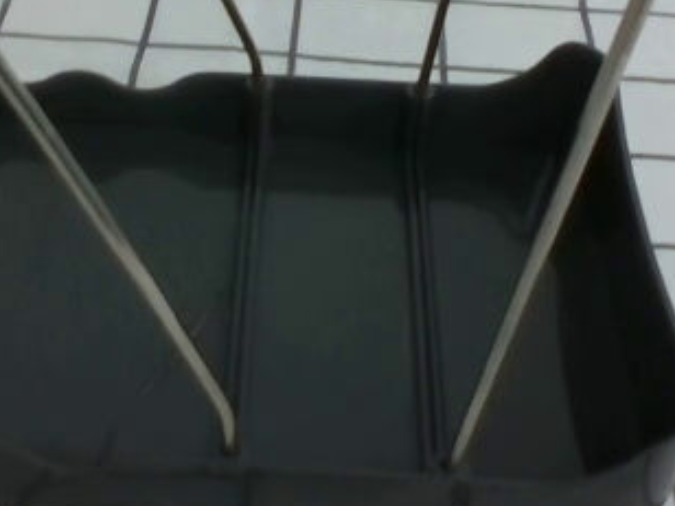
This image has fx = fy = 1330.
Operator: depth of point <470, 3>
[inches]
Robot: 19
Operator: Which has the lower depth value, point <592, 84> or point <178, 7>?
Robot: point <592, 84>
Operator: Work out how far the rack seen at <235, 314> is from the camera's viewpoint. [inches]
Robot: 14
Operator: Based on this photo, what's the distance between the rack seen at <235, 314> and point <592, 84>? [inches]
Robot: 5
Operator: Compute the depth of point <12, 301> in camera coordinates. [inches]
Robot: 14
Operator: How far is point <472, 288> from where the picture was taken? [inches]
Robot: 14
